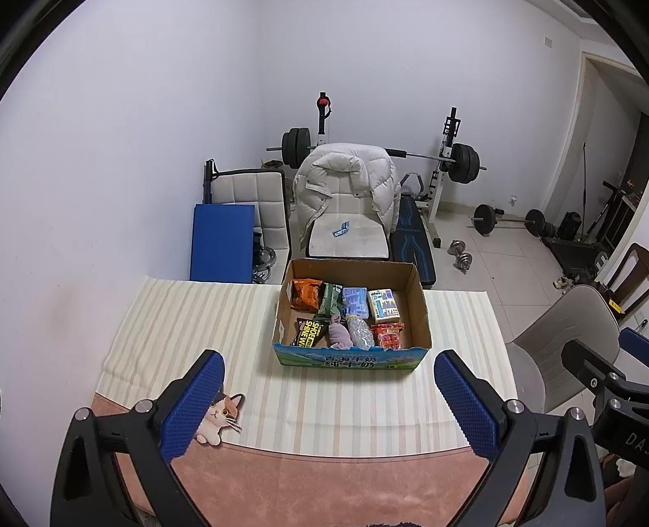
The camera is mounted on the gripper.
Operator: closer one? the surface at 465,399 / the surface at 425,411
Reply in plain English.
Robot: That's the surface at 465,399.
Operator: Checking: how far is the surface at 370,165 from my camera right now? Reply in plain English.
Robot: Roughly 50.9 inches from the viewpoint.
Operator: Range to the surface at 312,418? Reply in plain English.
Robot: 18.3 inches from the camera.
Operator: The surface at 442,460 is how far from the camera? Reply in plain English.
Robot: The surface at 442,460 sits about 14.8 inches away.
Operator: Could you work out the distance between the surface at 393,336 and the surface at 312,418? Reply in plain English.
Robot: Estimated: 10.1 inches.
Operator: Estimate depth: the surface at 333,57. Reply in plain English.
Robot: Its depth is about 57.6 inches.
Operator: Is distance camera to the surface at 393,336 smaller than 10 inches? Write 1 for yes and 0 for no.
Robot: 0
